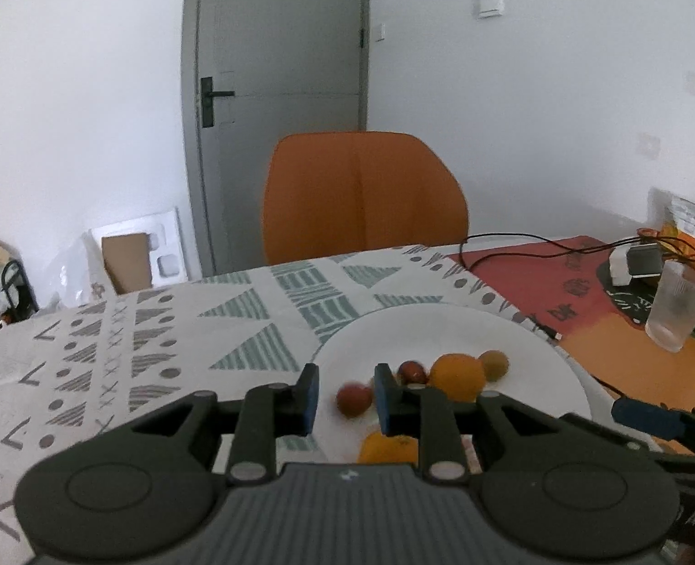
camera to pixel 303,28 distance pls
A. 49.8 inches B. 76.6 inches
A
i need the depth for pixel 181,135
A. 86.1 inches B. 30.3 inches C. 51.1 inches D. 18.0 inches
C
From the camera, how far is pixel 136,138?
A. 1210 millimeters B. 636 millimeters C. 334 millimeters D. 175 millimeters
A
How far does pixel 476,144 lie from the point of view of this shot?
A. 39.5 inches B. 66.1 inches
A
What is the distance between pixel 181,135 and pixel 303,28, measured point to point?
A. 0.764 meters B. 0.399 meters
A
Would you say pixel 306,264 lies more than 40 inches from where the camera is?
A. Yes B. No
B
